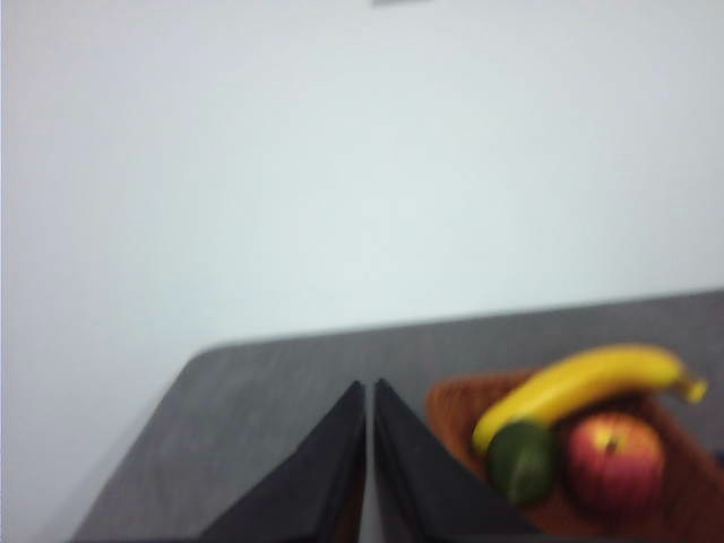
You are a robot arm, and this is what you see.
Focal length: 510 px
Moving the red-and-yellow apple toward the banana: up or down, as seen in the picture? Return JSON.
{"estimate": "up"}

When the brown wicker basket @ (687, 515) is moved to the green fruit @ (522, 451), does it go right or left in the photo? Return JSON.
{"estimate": "left"}

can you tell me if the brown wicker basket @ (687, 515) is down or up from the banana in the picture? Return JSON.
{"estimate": "down"}

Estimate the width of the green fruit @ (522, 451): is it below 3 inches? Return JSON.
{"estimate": true}

